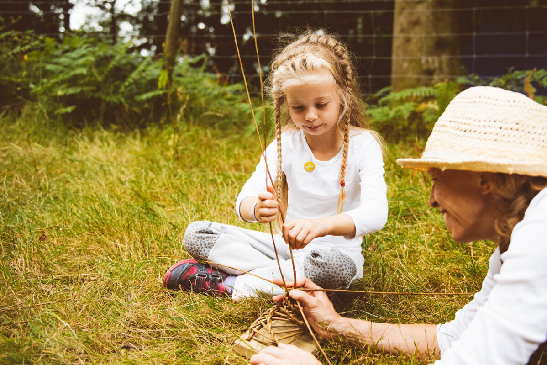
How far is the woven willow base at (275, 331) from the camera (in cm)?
167.6
